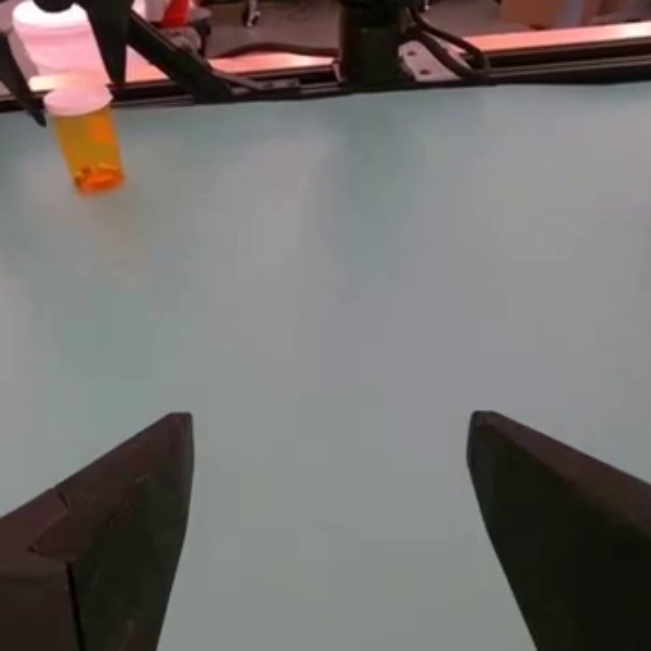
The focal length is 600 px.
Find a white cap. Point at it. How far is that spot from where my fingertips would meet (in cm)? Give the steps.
Where the fingertips would meet: at (329, 434), depth ≈ 10.9 cm
White cap: at (79, 97), depth ≈ 40.7 cm
Ahead = object depth − fingertip depth = 40.7 − 10.9 = 29.8 cm
Right of the fingertips ≈ -14.1 cm
Down from the fingertips ≈ -17.7 cm
Distance = √(ahead² + right² + down²) = √(29.8² + (-14.1)² + (-17.7)²) = 37.4 cm
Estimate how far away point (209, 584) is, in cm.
20.7
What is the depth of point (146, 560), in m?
0.078
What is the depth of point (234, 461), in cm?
24.7
